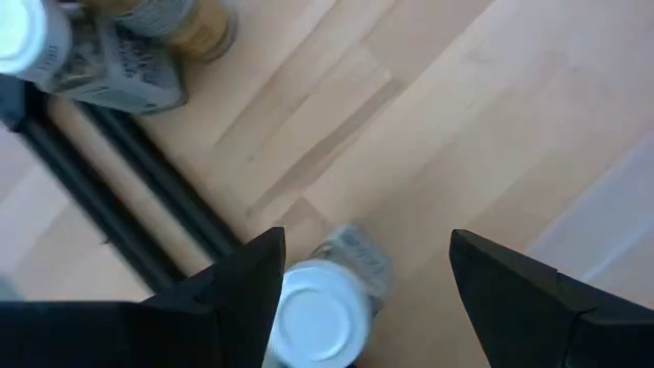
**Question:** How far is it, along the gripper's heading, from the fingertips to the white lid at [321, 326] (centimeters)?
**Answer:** The white lid at [321, 326] is 1.1 centimeters ahead.

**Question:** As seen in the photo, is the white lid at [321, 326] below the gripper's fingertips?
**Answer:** Yes.

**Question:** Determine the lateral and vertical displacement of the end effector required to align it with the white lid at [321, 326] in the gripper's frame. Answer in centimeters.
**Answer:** I'd say 1.4 centimeters to the left and 4.4 centimeters down.

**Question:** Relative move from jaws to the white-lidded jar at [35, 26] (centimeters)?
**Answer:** I'd say 14.9 centimeters to the left, 7.4 centimeters up and 7.4 centimeters forward.

